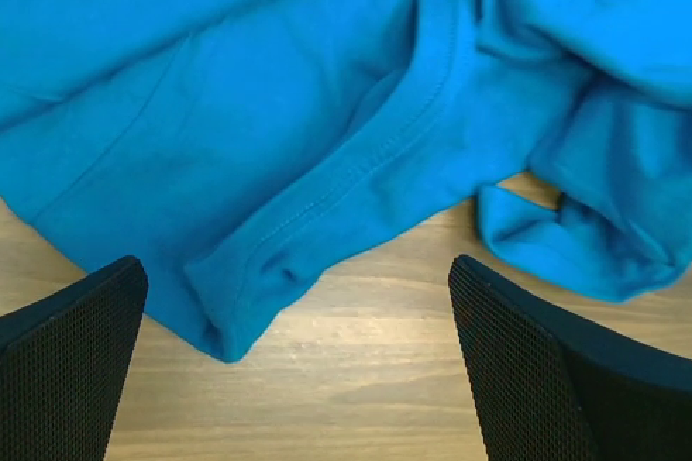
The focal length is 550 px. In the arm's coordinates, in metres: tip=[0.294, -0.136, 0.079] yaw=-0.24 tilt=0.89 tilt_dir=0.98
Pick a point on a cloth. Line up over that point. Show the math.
Cloth: at (223, 71)
Spot straight below the gripper: (247, 239)
Error right in the image: about -0.004 m
Error up in the image: about 0.061 m
Image right, in the arm's axes = (cos(yaw), sin(yaw)) = (cos(-0.24), sin(-0.24)) = (0.971, -0.238)
Image up, in the arm's axes = (-sin(yaw), cos(yaw)) = (0.238, 0.971)
Move = error right * image right + error up * image up = -0.004 * (0.971, -0.238) + 0.061 * (0.238, 0.971) = (0.011, 0.060) m
Goal = tip + move = (0.294, -0.136) + (0.011, 0.060) = (0.305, -0.076) m
Distance to move = sqrt(0.011^2 + 0.060^2) = 0.061 m
Lined up before the move (within 0.02 m)? 0.061 >= 0.02, so no
